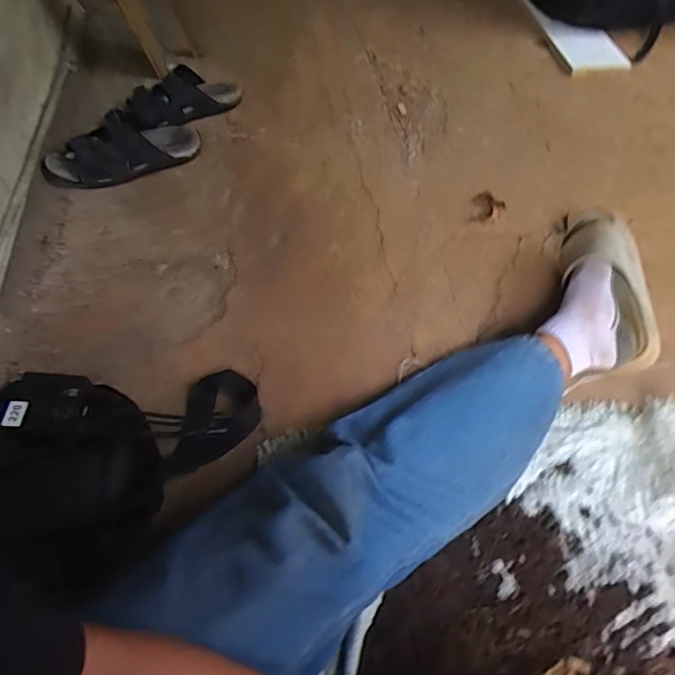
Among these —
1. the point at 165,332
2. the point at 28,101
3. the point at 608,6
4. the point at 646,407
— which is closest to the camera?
the point at 646,407

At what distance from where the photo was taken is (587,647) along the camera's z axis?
555mm

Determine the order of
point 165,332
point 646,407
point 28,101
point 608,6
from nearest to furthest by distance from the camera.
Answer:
point 646,407, point 165,332, point 28,101, point 608,6

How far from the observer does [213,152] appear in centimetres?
105.9

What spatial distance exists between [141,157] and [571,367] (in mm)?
833

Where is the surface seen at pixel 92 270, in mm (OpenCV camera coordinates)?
(-406, -112, 886)

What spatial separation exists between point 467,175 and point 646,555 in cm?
71.3

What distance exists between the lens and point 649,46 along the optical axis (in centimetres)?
137.8

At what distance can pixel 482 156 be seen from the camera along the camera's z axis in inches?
42.15

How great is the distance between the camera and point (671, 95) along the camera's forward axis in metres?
1.28

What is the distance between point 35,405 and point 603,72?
1450 millimetres

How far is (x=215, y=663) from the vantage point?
42.2cm

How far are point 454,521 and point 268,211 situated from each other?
64.9 cm

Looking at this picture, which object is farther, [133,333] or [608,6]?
[608,6]

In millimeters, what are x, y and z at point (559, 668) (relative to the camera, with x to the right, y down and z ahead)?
(216, 322, 519)

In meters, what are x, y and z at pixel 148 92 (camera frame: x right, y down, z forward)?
(-0.394, -0.510, 1.115)

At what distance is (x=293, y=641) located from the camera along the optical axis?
0.47 metres

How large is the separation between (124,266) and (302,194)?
1.165 feet

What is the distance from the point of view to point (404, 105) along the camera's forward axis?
1.25m

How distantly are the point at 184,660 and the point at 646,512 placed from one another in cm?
54.7

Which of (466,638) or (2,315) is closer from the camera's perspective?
(466,638)

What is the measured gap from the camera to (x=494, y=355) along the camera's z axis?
0.70 m

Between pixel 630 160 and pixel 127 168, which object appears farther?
pixel 630 160
